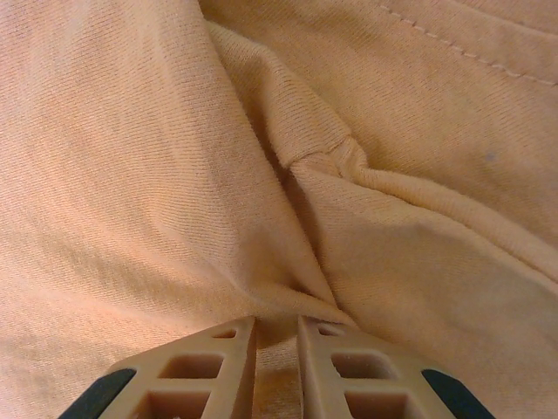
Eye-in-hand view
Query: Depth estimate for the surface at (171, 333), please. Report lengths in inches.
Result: Roughly 4.2 in from the viewpoint.
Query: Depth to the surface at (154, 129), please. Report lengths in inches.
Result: Close to 3.3 in.
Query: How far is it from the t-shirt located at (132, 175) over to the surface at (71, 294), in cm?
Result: Just about 5.0 cm.
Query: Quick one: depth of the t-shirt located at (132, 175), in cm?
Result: About 9.1 cm.
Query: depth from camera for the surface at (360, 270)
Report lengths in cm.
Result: That's 9.1 cm.
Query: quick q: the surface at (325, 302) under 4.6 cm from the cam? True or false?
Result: false
